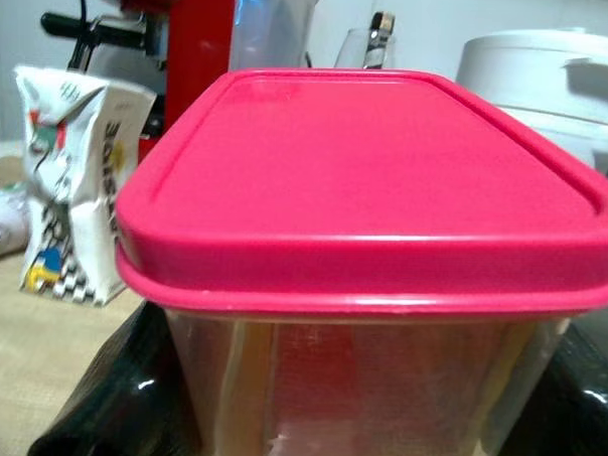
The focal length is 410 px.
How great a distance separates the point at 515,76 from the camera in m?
0.398

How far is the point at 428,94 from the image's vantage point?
88mm

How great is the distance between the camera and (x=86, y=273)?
17.4cm

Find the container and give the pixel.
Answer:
(357, 188)

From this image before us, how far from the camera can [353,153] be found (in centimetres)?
6.1

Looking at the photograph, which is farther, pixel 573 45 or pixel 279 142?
pixel 573 45

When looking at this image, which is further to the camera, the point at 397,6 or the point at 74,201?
the point at 397,6

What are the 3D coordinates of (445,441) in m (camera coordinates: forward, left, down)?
(0.064, -0.022, 0.033)

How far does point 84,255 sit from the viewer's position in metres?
0.171

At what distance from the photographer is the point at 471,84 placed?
17.34 inches

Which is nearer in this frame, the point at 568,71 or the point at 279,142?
the point at 279,142

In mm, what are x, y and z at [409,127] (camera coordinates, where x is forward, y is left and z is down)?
(70, -18, -17)

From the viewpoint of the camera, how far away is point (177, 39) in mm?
398

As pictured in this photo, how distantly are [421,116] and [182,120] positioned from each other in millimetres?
43

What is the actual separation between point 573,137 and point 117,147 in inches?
15.82

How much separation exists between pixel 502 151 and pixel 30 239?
18.6 centimetres

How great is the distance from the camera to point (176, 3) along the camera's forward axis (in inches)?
15.27

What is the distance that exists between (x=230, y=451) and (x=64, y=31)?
555 mm
